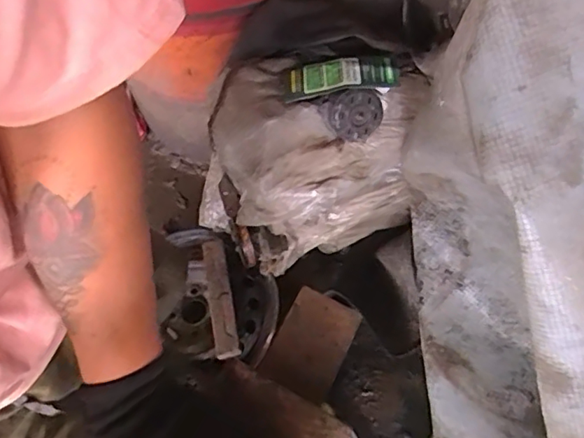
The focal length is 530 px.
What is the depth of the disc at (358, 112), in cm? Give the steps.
Edges: (326, 115), (383, 115)
Actual size ≈ 10.2 cm
Size in pixels = 383 - 326 = 57 px
Depth = focal length · actual size / size in pixels = 530 · 10.2 / 57 = 94.8 cm
